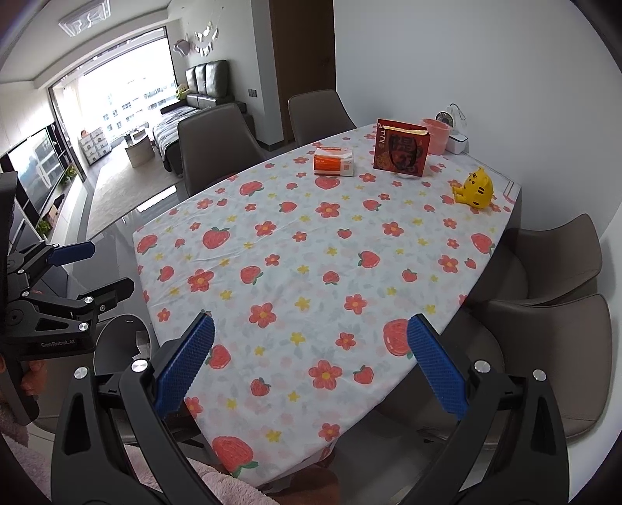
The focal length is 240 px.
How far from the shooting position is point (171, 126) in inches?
96.58

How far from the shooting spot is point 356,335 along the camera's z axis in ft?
1.355

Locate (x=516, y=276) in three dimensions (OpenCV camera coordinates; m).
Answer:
(0.923, 0.120, 0.775)

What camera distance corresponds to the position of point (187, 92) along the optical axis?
3239 mm

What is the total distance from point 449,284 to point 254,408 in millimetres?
464

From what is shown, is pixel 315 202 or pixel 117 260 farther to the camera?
pixel 117 260

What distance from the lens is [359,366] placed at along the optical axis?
14.76 inches

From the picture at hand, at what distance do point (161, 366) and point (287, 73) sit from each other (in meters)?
2.726

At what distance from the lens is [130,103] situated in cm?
309.1

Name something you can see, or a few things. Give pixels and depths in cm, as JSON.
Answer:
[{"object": "small white fan", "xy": [456, 131], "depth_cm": 88.0}, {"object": "bin", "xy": [116, 330], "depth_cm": 45.7}]

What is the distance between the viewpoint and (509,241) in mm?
875

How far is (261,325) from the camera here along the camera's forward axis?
17.15 inches

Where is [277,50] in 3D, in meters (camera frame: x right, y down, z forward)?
(-0.330, -1.994, 1.745)

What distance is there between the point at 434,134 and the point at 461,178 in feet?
0.720

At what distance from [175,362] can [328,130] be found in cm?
141.4

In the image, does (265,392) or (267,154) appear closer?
(265,392)

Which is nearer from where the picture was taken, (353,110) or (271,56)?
(353,110)

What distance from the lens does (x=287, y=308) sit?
45.9 cm
